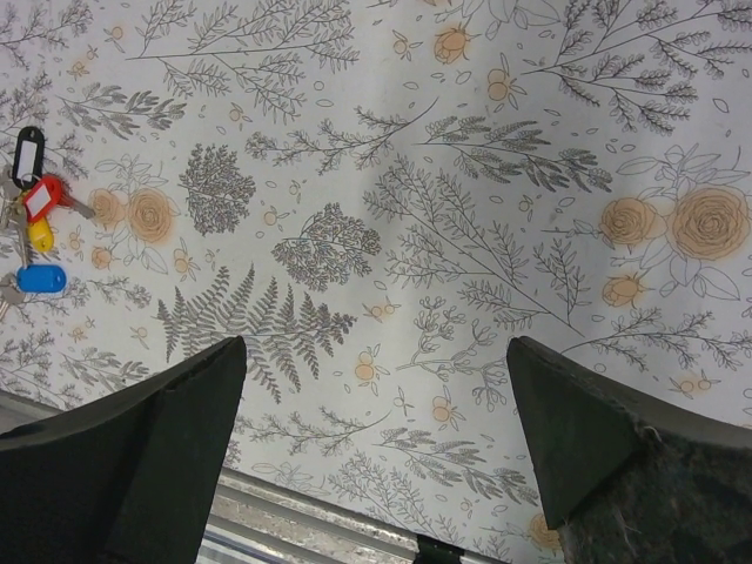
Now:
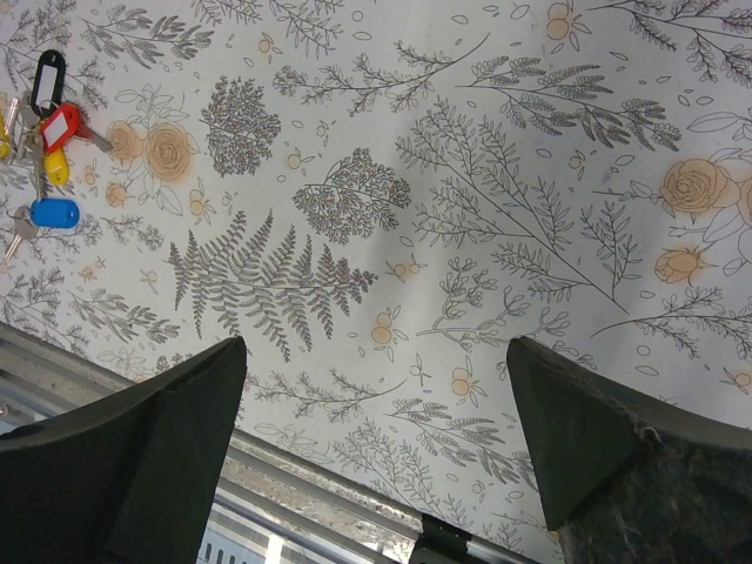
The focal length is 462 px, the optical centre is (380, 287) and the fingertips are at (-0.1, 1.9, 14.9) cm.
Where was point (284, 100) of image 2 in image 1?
[256, 163]
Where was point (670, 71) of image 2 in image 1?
[597, 123]
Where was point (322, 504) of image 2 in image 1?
[322, 535]
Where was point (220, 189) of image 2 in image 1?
[202, 247]
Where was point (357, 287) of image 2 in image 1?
[339, 329]
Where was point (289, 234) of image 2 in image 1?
[271, 285]
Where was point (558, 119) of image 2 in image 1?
[506, 169]
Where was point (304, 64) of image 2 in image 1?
[273, 129]
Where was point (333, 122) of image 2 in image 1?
[304, 181]
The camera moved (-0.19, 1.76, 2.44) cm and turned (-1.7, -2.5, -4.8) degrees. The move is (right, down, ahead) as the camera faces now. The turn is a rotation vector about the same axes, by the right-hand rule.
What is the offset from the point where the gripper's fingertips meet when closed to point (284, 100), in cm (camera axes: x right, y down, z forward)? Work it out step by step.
Same point in image 1: (256, 163)
Lens distortion: small
Without the rotation = (256, 163) rotated by (1.7, 2.5, 4.8) degrees = (288, 140)
Shift in y = 140 − 100 = 40 px
Pixels from centre = 140 − 287 = -147 px
Depth = (focal length × move down − pixels from centre × move ahead) / shift = (462 × 1.76 − (-147) × 2.44) / 40 = (813.12 − (-358.68)) / 40 = 1171.8 / 40 = 29.3 cm
Right of the camera = (x − centre x) × depth / focal length = (284 − 380) × 29.3 / 462 = -6.1 cm
Down from the camera = (y − centre y) × depth / focal length = (100 − 287) × 29.3 / 462 = -11.9 cm
From the fingertips = (right, down, depth) − fingertips = (-6.1, -11.9, 29.3) − (-0.1, 1.9, 14.9) = (-6.0, -13.8, 14.4) cm
Would the fingertips close on that exact spot? no
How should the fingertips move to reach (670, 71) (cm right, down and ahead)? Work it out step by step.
Same point in image 1: (597, 123)
Lens distortion: small
Without the rotation = (597, 123) rotated by (1.7, 2.5, 4.8) degrees = (639, 124)
Shift in y = 124 − 71 = 53 px
Pixels from centre = 124 − 287 = -163 px
Depth = (focal length × move down − pixels from centre × move ahead) / shift = (462 × 1.76 − (-163) × 2.44) / 53 = (813.12 − (-397.72)) / 53 = 1210.84 / 53 = 22.8 cm
Right of the camera ≈ 14.6 cm
Down from the camera ≈ -10.8 cm
From the fingertips = (right, down, depth) − fingertips = (14.6, -10.8, 22.8) − (-0.1, 1.9, 14.9) = (14.7, -12.7, 7.9) cm
Would the fingertips close on that exact spot? no
